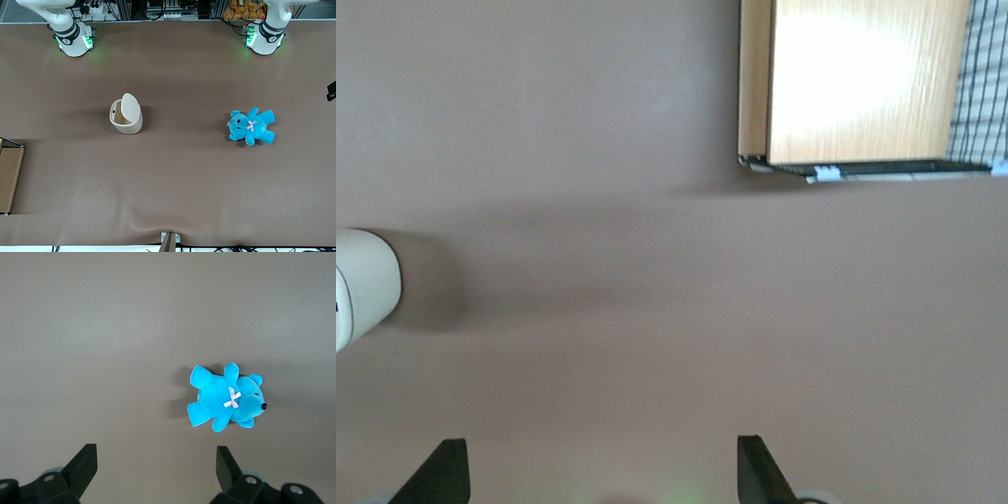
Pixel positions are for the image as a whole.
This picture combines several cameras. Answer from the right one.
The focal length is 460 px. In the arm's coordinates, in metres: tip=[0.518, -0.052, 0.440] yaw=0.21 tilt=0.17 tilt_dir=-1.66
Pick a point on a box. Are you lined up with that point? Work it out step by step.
Box: at (867, 80)
Where the gripper would land: (646, 218)
Gap right in the image ≈ 0.197 m
Gap up in the image ≈ 0.144 m
Image right, in the arm's axes = (cos(yaw), sin(yaw)) = (cos(0.21), sin(0.21)) = (0.978, 0.208)
Image up, in the arm's axes = (-sin(yaw), cos(yaw)) = (-0.208, 0.978)
Move = gap right · image right + gap up · image up = 0.197 · (0.978, 0.208) + 0.144 · (-0.208, 0.978) = (0.163, 0.182) m
Goal = tip + move = (0.518, -0.052) + (0.163, 0.182) = (0.681, 0.130) m
Length of the move = √(0.163² + 0.182²) = 0.244 m
Lined up (within 0.02 m)? 0.244 ≥ 0.02, so no
